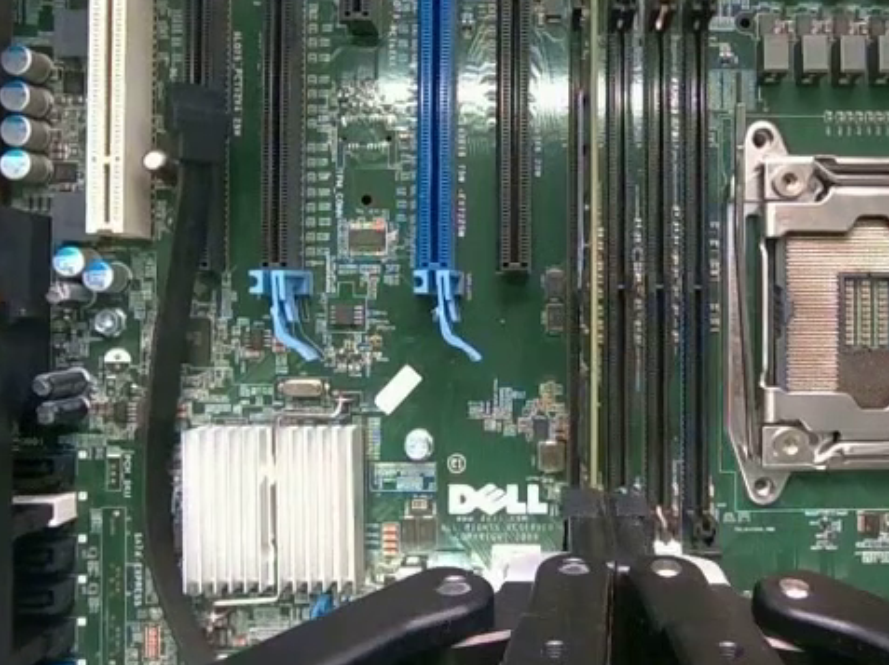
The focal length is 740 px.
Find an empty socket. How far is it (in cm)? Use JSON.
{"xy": [867, 312], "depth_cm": 19.8}
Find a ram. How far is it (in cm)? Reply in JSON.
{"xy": [595, 218], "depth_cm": 19.7}
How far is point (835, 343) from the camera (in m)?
0.197
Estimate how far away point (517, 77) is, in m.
0.196
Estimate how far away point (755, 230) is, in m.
0.197
